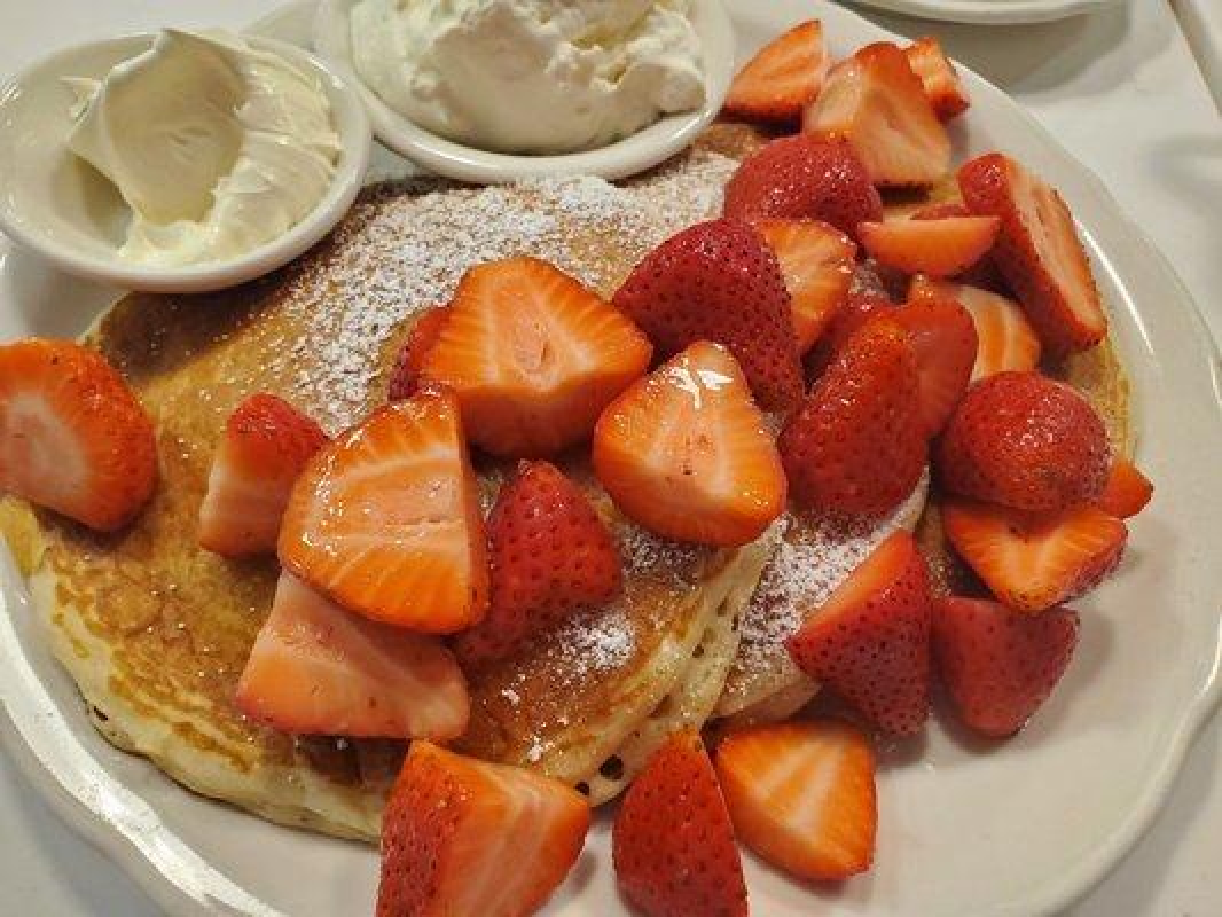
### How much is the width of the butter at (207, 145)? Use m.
0.052 meters

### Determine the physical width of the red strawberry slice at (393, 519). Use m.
0.033 meters

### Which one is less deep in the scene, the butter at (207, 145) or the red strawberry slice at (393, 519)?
The red strawberry slice

